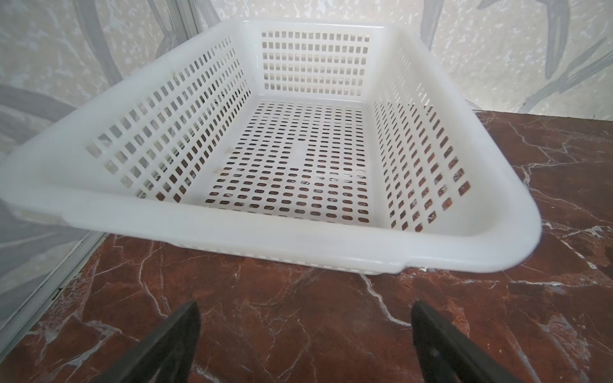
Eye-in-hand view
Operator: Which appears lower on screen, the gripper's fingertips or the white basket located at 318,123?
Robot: The gripper's fingertips.
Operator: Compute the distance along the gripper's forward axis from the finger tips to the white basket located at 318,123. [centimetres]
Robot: Roughly 26.8 centimetres.
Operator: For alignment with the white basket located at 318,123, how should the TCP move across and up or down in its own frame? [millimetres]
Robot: Right 23 millimetres, up 28 millimetres.
